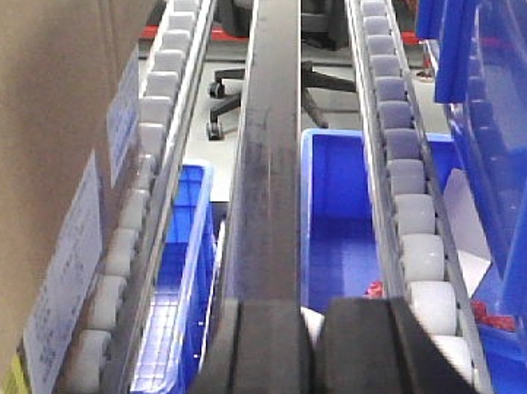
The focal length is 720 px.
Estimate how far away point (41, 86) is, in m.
0.241
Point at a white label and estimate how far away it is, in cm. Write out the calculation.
Location: (121, 132)
Opposite edges: (115, 186), (127, 62)
Span in the image = √((127 - 115)² + (186 - 62)²) = 125 px
Real span ≈ 7.2 cm
Distance = focal length · real span / span in the image = 720 · 7.2 / 125 = 41.5 cm
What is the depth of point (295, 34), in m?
0.602
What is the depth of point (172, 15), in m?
0.663
